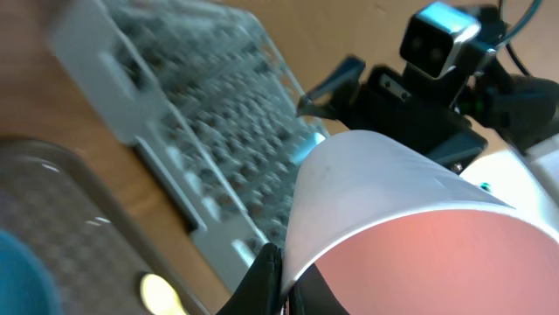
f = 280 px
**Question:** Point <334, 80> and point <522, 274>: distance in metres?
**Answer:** A string stretched from point <334, 80> to point <522, 274> would measure 0.18 m.

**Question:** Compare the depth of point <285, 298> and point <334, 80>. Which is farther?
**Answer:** Ranking point <285, 298> and point <334, 80> by depth, the farther comes out as point <334, 80>.

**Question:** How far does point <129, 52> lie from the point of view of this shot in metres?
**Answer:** Point <129, 52> lies at roughly 0.33 m from the camera.

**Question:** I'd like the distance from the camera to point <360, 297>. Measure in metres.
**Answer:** Measured from the camera, point <360, 297> is 0.12 m away.

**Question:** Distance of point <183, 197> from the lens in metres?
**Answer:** Along the camera's viewing axis, point <183, 197> is 0.38 m out.

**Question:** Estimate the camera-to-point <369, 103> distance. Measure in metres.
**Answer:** Point <369, 103> sits 0.26 m from the camera.

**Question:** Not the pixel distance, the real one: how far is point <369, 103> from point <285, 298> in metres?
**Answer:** The straight-line distance between point <369, 103> and point <285, 298> is 0.23 m.

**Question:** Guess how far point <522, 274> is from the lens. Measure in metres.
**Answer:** Point <522, 274> has a depth from the camera of 0.09 m.

